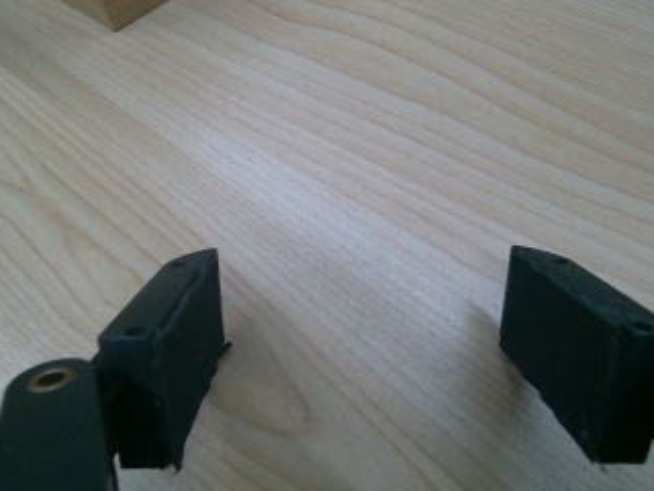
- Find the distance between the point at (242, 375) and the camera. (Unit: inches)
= 4.0
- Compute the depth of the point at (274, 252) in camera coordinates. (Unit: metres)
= 0.117
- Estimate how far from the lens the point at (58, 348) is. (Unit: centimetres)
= 10.3
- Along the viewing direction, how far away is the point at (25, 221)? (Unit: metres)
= 0.121
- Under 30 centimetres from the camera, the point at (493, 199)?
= Yes.
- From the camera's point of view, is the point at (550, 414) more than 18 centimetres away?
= No.
